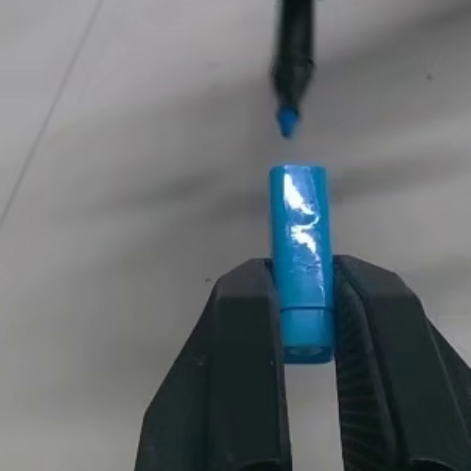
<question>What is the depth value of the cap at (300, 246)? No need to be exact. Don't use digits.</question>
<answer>Ten centimetres</answer>
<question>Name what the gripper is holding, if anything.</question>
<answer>A blue marker cap</answer>
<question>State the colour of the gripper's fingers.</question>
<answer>Black</answer>
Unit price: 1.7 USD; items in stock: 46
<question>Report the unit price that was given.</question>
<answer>The unit price is 1.7 USD.</answer>
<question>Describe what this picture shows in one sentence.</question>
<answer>A dark two-fingered gripper holds a shiny blue marker cap over a pale surface, with the blue tip of a dark marker just beyond it.</answer>
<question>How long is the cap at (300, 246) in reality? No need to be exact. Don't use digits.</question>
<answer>Four centimetres</answer>
